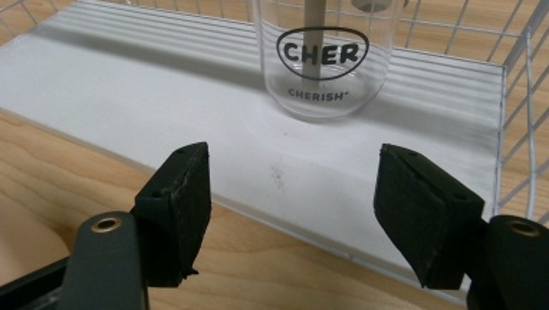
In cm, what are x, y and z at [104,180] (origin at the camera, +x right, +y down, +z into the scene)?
(-10.4, 1.5, 18.8)

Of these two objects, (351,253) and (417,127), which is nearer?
(351,253)

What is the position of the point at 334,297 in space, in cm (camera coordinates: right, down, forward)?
(2.6, 6.3, 13.6)

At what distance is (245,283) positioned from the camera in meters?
0.143

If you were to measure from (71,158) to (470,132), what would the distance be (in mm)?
241

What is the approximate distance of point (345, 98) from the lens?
160 mm

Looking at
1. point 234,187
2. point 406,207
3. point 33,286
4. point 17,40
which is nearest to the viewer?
point 33,286

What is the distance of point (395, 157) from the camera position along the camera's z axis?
0.293 ft

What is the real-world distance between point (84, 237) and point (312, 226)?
0.098 metres

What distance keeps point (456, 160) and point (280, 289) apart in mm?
106

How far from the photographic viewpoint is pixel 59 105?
0.213 meters

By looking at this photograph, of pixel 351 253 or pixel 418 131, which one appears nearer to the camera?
pixel 351 253

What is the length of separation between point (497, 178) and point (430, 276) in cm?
10.2

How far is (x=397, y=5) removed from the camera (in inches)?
5.34

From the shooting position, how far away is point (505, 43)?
239 millimetres

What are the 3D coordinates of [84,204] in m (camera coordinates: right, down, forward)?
(-0.111, 0.029, 0.178)

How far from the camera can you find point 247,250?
6.03 inches

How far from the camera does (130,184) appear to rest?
7.28 inches

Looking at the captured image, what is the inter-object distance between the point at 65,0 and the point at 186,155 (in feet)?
1.280

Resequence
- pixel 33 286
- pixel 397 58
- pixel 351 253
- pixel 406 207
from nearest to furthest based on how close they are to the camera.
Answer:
pixel 33 286
pixel 406 207
pixel 351 253
pixel 397 58

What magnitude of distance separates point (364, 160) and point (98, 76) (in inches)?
7.89

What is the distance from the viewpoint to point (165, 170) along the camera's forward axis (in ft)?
0.273

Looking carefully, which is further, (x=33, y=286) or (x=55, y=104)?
(x=55, y=104)
